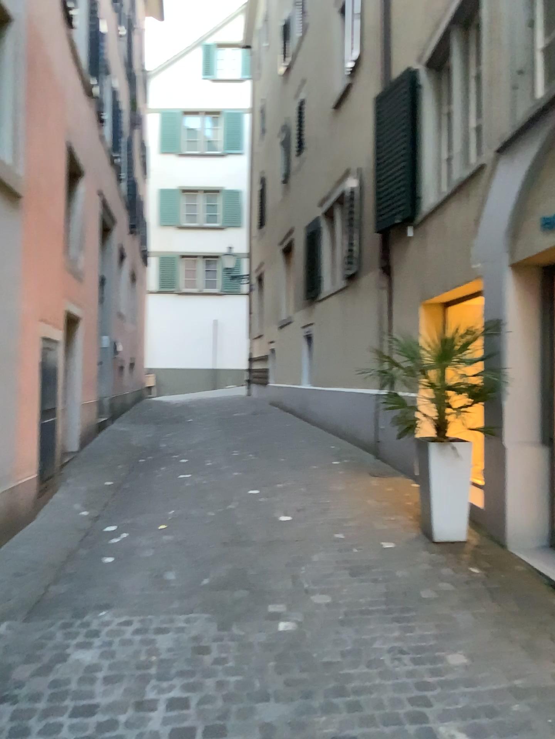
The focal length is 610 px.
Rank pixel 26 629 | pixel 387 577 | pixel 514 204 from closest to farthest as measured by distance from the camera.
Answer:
pixel 26 629, pixel 387 577, pixel 514 204

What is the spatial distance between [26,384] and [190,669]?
2.48 meters

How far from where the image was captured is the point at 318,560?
3.94m

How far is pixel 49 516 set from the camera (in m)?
4.71

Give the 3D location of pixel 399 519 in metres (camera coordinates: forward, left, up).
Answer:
(4.80, -0.96, -1.24)

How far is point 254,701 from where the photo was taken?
2.38m

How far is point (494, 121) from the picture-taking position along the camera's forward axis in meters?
4.37

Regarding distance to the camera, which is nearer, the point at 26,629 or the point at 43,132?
the point at 26,629

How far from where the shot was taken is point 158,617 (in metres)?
3.11

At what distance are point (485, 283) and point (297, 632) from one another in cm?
279

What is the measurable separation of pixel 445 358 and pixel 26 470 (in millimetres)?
3084

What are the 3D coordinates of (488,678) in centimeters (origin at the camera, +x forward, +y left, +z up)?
(253, -87, -131)

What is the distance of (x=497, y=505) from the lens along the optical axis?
434 cm

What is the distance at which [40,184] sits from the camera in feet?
14.8

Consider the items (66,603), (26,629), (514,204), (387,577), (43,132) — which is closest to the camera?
(26,629)

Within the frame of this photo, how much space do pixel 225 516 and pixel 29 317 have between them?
2.09m

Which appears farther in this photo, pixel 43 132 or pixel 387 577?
pixel 43 132

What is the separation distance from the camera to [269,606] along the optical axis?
3252 mm

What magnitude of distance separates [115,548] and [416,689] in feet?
7.61

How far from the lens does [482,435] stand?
450cm

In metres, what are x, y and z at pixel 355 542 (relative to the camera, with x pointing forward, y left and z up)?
(4.27, -0.55, -1.26)

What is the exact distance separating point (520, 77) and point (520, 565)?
10.7 ft
